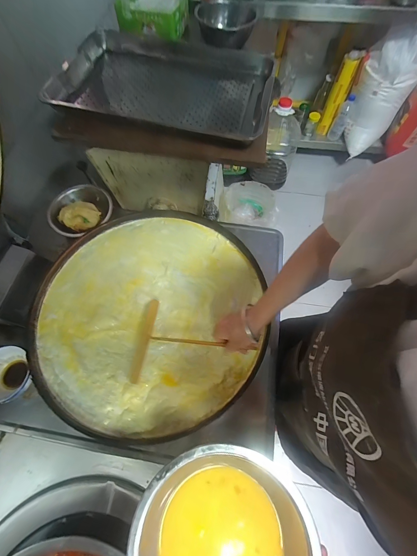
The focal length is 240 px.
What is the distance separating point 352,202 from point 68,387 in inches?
23.48

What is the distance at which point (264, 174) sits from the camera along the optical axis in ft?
5.411

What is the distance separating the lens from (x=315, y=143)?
71.74 inches

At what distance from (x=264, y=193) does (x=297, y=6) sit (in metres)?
0.799

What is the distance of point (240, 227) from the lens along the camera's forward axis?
723 millimetres

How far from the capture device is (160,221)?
68.1cm

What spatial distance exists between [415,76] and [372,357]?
2.074 metres

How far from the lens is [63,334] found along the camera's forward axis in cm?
54.7

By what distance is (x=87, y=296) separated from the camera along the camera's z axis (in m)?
0.578

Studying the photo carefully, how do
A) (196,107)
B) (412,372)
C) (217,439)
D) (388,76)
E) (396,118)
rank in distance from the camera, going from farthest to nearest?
(396,118) → (388,76) → (196,107) → (217,439) → (412,372)

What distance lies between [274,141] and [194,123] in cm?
112.0

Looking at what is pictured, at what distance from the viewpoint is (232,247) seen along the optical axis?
64.4 centimetres

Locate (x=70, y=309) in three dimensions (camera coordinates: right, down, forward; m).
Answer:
(-0.319, 0.072, 0.565)

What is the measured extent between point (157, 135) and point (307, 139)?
5.263ft

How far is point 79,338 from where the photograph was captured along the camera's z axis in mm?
544

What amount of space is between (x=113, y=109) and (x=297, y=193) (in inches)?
56.60

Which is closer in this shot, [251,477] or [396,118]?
[251,477]

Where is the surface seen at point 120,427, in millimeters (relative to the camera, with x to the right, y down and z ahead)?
(-172, 291, 472)

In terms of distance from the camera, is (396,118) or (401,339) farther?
(396,118)

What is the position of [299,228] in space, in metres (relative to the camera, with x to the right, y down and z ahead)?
(0.683, -0.368, 1.836)

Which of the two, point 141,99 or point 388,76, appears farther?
point 388,76

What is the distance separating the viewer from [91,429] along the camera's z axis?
473 mm

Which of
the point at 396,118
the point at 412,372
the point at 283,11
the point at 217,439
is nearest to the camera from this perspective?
the point at 412,372
